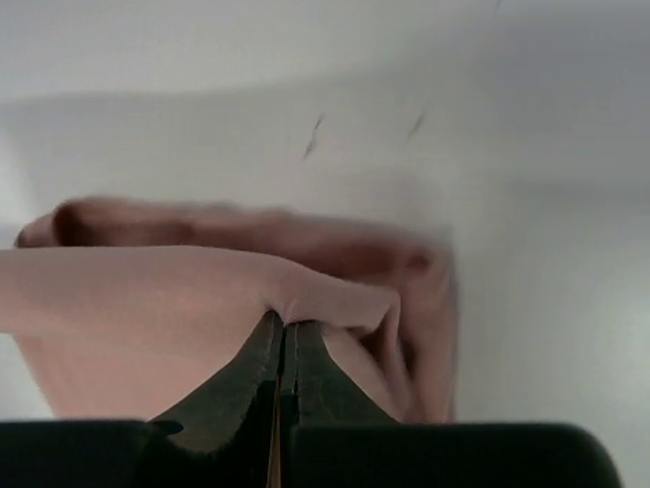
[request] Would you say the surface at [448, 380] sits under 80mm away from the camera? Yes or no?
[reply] no
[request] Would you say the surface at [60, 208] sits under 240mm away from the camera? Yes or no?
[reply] no
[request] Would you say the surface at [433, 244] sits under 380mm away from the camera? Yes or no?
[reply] yes
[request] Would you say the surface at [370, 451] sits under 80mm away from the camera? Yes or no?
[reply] yes
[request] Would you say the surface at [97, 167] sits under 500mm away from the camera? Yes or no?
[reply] yes
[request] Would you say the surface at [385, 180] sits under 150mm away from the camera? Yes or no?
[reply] no
